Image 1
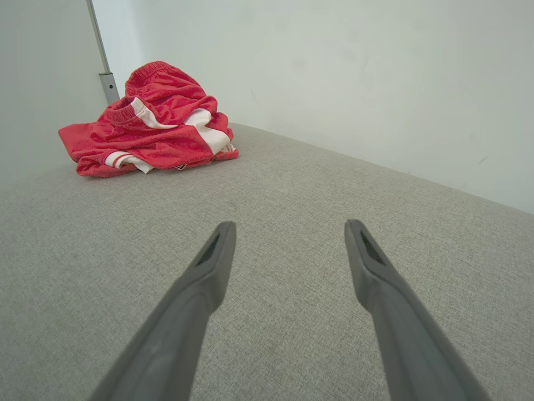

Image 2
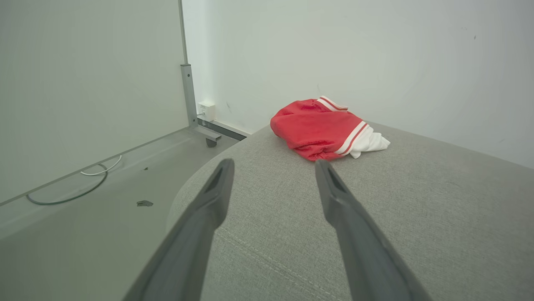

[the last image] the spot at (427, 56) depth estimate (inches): 22.5
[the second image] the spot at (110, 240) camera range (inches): 23.6
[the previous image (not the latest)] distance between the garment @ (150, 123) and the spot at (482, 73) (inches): 20.9
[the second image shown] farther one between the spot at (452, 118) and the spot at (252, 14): spot at (252, 14)
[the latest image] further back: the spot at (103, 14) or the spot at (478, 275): spot at (103, 14)
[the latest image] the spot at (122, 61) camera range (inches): 27.2
